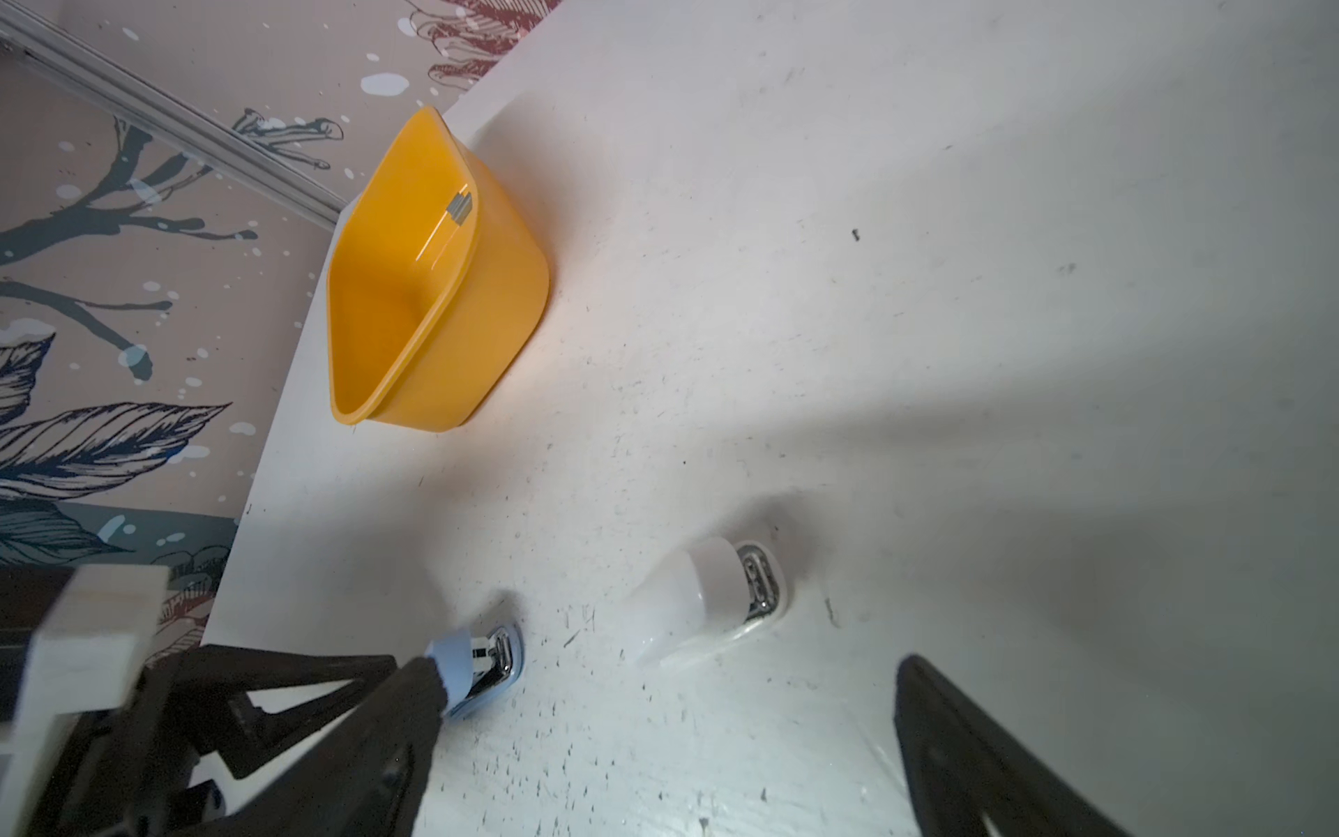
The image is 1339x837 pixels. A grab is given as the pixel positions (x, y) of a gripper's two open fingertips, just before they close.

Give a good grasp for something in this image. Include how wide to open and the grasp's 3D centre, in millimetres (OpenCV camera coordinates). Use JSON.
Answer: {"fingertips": [[463, 619], [524, 695]], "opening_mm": 62, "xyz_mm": [-86, 112, 230]}

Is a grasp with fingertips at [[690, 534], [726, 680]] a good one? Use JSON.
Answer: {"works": true}

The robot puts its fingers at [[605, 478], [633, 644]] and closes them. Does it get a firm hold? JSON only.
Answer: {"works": false, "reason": "misses"}

